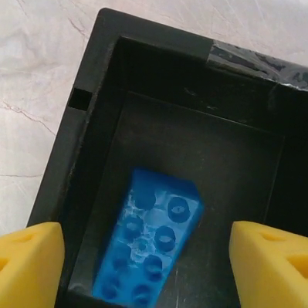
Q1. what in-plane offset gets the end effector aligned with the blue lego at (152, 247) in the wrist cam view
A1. Right by 0.3 cm, down by 3.7 cm.

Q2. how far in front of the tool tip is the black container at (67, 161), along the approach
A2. Around 1.8 cm.

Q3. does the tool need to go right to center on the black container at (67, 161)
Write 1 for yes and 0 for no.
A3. 0

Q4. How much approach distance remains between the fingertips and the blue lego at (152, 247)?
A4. Around 2.9 cm.

